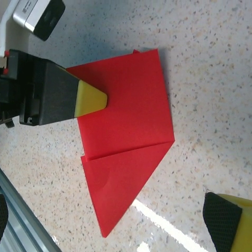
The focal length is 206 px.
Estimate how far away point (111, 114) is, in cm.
21.8
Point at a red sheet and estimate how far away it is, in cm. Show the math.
Location: (128, 131)
Edge pixels: (83, 150), (173, 135)
Apparent size = √((173 − 83)² + (150 − 135)²) = 91 px
Actual size ≈ 9.5 cm
Distance from the camera = focal length × actual size ÷ apparent size = 206 × 9.5 ÷ 91 = 21.5 cm
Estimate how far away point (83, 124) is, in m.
0.223
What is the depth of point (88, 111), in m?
0.200
